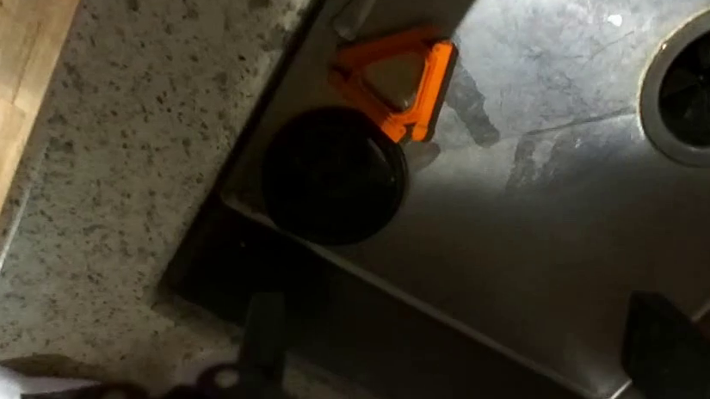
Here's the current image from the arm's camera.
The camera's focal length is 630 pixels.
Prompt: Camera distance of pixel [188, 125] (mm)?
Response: About 310 millimeters.

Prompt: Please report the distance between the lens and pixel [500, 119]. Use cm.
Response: About 46.8 centimeters.

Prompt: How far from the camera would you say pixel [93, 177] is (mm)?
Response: About 321 millimeters.

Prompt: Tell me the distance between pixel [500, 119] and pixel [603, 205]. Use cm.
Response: About 10.9 centimeters.

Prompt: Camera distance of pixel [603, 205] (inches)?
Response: About 19.4 inches.

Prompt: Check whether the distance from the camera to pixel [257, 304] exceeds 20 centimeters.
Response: No.

